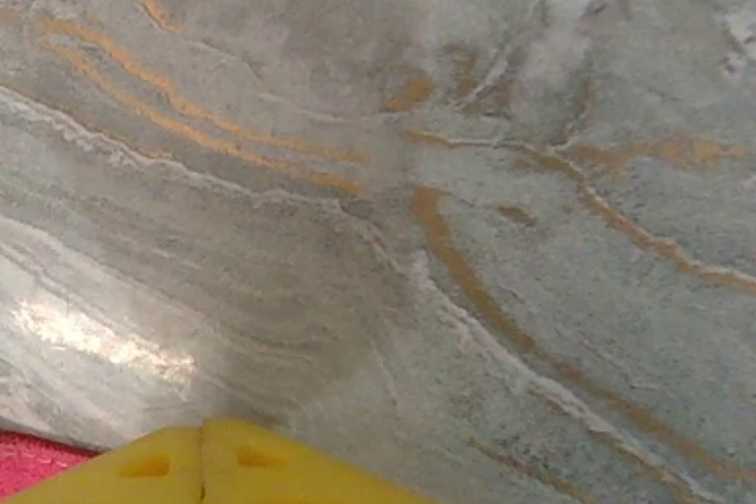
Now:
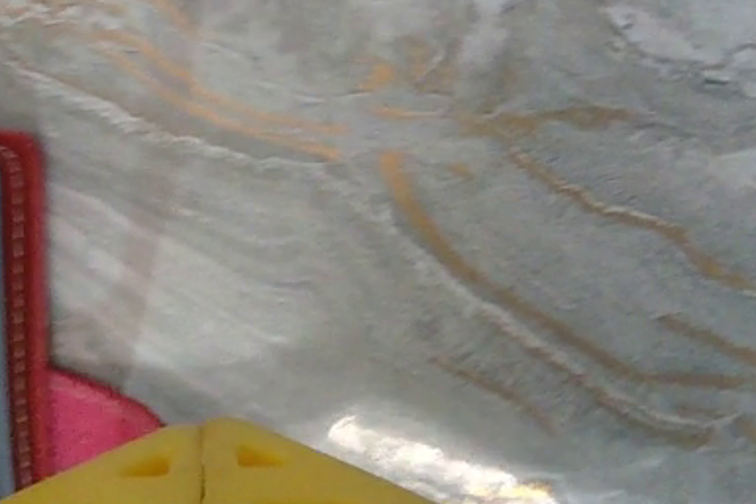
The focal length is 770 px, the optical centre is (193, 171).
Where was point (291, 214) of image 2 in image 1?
[297, 261]
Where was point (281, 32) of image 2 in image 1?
[290, 30]
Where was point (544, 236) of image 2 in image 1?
[623, 299]
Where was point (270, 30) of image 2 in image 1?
[275, 27]
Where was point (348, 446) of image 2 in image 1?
out of view
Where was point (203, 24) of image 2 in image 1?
[186, 17]
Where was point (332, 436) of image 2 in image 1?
out of view
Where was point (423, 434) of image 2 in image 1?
out of view
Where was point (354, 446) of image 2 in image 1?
out of view
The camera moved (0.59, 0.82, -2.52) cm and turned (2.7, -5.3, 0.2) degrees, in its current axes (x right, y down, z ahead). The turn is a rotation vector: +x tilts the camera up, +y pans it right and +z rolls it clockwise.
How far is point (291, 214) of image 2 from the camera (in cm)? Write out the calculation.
In image 1: (297, 261)
Lens distortion: small
Without the rotation = (297, 261) rotated by (-2.7, 5.3, -0.2) degrees = (372, 299)
Parallax in y = 299 - 214 = 85 px
Pixels from centre = 299 - 171 = 128 px
Depth = (focal length × move down - pixels from centre × move ahead) / parallax = (770 × 0.82 - 128 × (-2.52)) / 85 = (631.4 - (-322.56)) / 85 = 953.96 / 85 = 11.2 cm
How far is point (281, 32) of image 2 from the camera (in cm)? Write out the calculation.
In image 1: (290, 30)
Lens distortion: small
Without the rotation = (290, 30) rotated by (-2.7, 5.3, -0.2) degrees = (362, 65)
Parallax in x = 362 - 281 = 81 px
Pixels from centre = 362 - 193 = 169 px
Depth = (focal length × move right - pixels from centre × move ahead) / parallax = (770 × 0.59 - 169 × (-2.52)) / 81 = (454.3 - (-425.88)) / 81 = 880.18 / 81 = 10.9 cm
